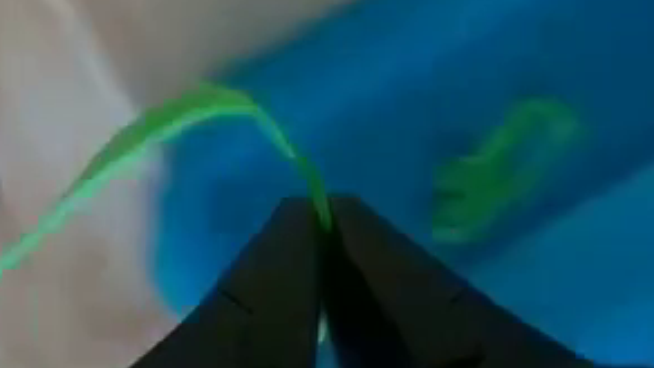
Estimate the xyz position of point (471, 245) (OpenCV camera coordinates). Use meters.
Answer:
(0.049, 0.021, 0.260)

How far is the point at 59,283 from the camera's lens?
21.8 cm

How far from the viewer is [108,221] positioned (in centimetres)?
21.4

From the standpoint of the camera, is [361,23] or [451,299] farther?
[361,23]

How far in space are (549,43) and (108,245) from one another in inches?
5.97

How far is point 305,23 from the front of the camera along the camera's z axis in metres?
0.206

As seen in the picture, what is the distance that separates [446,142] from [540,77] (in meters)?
0.037

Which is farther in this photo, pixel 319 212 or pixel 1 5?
pixel 1 5

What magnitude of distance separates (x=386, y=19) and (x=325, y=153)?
2.05 inches

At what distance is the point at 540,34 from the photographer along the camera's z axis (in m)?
0.232

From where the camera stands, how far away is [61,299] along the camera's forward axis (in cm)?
22.1

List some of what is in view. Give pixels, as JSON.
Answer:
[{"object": "green rubber band", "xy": [124, 151]}]

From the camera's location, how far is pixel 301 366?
0.201 feet

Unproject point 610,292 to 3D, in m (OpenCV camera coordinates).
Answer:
(0.089, 0.033, 0.243)

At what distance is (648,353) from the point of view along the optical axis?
22.7cm

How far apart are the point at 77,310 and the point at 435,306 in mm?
177

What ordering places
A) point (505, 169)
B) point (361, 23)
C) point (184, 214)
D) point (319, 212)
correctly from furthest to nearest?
point (505, 169) → point (361, 23) → point (184, 214) → point (319, 212)

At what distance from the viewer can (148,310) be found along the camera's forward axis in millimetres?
232
